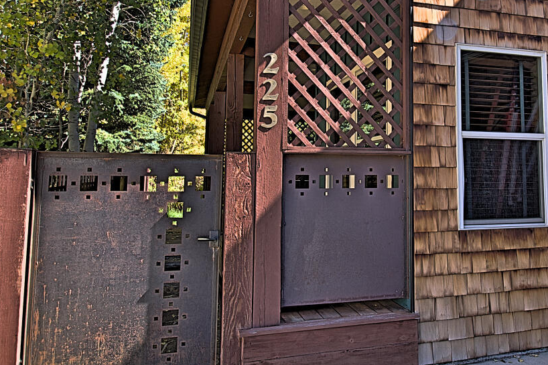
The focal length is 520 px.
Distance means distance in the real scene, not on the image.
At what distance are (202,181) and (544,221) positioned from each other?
260 centimetres

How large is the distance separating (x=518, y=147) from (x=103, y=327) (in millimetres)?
3120

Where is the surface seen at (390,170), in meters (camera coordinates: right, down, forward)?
(0.82, -0.09, 3.54)

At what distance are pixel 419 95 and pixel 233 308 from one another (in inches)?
74.7

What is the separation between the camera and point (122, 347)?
3.32m

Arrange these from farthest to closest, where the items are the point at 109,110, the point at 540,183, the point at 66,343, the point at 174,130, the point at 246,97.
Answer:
the point at 174,130 > the point at 109,110 > the point at 246,97 > the point at 540,183 > the point at 66,343

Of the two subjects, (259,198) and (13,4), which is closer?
(259,198)

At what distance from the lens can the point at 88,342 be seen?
3.29 metres

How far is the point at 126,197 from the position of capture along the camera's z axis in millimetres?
3312

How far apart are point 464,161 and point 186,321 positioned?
220 cm

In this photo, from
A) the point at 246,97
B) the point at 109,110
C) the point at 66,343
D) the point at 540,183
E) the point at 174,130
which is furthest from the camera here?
the point at 174,130

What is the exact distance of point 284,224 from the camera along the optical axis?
11.2 ft

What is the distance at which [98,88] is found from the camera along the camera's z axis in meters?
11.4

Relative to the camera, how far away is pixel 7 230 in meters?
3.07

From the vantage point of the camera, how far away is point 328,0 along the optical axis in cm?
356

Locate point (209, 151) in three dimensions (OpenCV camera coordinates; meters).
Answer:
(-1.08, -0.58, 9.38)

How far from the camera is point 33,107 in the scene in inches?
443

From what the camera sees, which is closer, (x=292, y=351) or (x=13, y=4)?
(x=292, y=351)

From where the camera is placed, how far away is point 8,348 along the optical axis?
121 inches

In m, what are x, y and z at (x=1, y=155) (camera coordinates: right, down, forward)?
(-1.44, -0.17, 3.06)

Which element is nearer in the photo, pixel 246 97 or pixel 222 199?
pixel 222 199

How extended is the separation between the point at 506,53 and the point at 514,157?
82 centimetres

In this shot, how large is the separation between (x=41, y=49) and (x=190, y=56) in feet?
10.9
